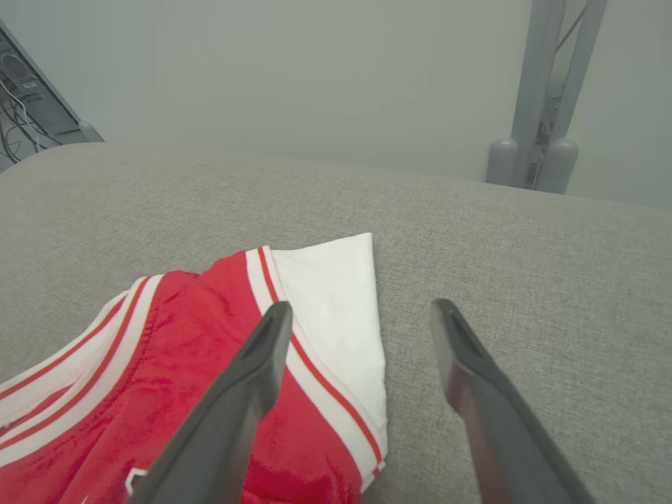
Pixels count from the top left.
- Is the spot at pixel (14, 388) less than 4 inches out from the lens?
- no
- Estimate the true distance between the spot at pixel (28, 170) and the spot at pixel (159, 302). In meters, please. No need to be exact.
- 0.41 meters
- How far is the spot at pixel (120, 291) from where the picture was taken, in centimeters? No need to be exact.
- 24 centimeters
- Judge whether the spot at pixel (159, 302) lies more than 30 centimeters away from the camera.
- no
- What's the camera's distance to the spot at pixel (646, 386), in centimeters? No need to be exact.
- 13 centimeters
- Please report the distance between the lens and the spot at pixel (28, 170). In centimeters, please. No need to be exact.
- 46 centimeters
